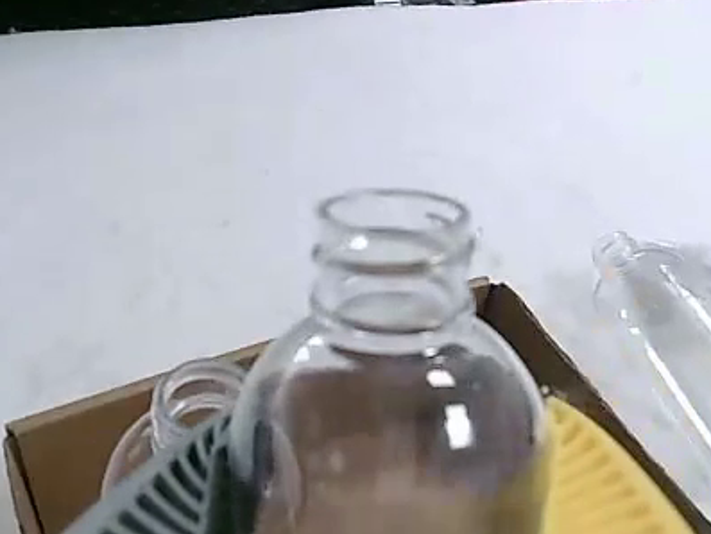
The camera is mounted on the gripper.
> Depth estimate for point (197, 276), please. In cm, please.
32.7 centimeters
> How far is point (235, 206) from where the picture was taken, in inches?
14.2 inches
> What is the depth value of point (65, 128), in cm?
38.6 centimeters
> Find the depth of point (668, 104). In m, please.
0.483 meters
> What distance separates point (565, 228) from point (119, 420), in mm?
235 millimeters
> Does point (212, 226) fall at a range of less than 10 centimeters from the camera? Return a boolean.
false
